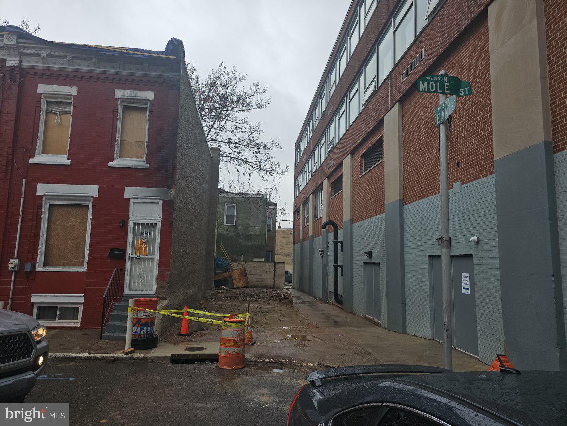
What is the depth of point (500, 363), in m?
5.055
